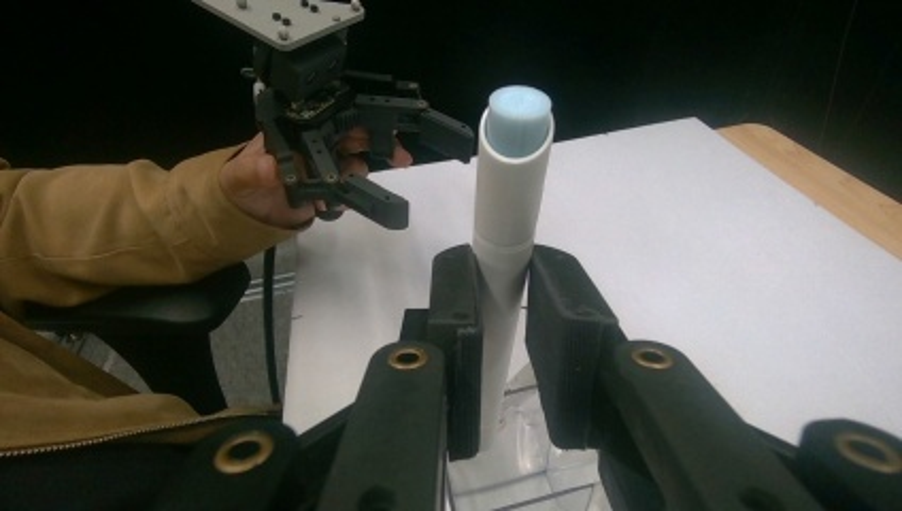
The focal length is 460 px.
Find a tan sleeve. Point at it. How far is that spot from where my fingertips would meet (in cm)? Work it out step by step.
Where the fingertips would meet: pixel (487, 282), depth ≈ 11.2 cm
Tan sleeve: pixel (111, 226), depth ≈ 36.4 cm
Ahead = object depth - fingertip depth = 36.4 - 11.2 = 25.2 cm
Right of the fingertips ≈ -27.8 cm
Down from the fingertips ≈ -2.9 cm
Distance = sqrt(ahead^2 + right^2 + down^2) = sqrt(25.2^2 + (-27.8)^2 + (-2.9)^2) = 37.6 cm
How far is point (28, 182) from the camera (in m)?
0.379
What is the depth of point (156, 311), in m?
0.390
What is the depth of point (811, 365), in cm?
31.7
